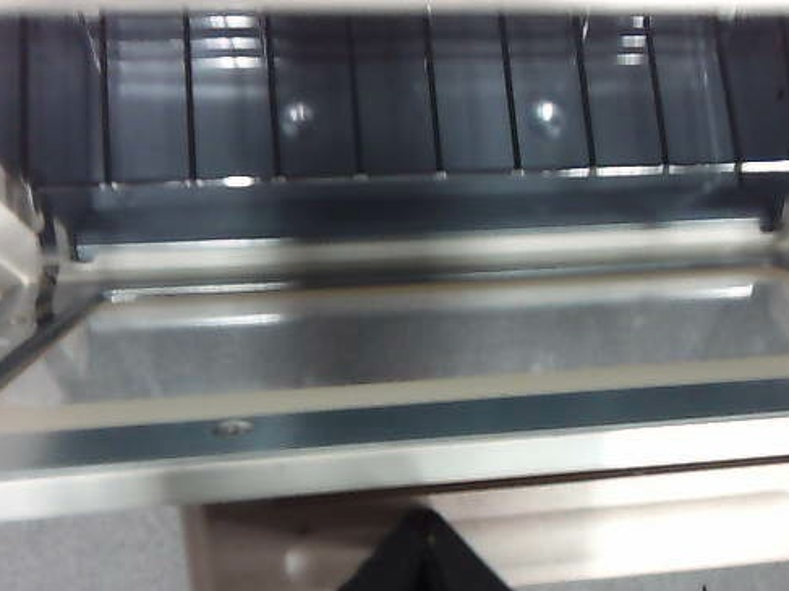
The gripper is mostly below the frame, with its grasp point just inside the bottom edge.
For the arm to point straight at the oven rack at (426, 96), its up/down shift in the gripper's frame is 3.0 inches up.
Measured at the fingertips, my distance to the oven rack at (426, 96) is 7.7 inches.
